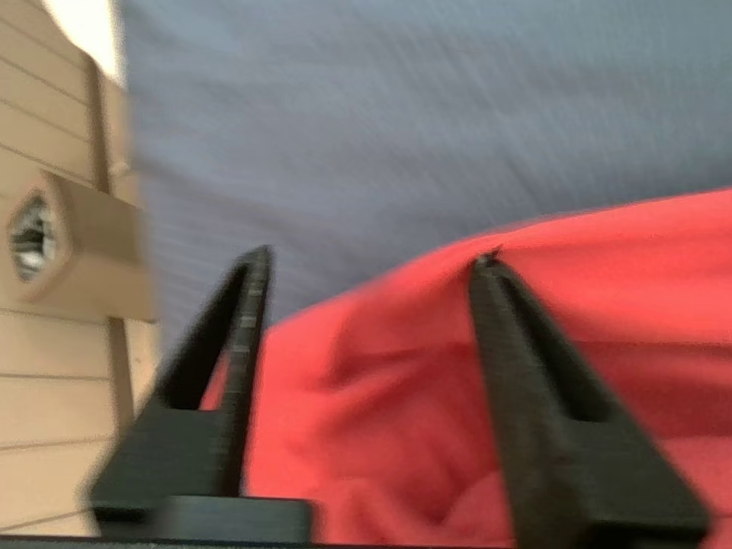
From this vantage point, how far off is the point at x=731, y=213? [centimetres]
around 12.3 centimetres
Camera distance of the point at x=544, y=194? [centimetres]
around 15.5 centimetres
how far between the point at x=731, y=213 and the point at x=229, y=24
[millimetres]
around 206 millimetres
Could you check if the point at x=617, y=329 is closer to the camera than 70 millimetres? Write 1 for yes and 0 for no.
0
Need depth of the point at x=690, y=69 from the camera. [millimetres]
around 148 millimetres
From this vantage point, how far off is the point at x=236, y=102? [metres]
around 0.212 metres
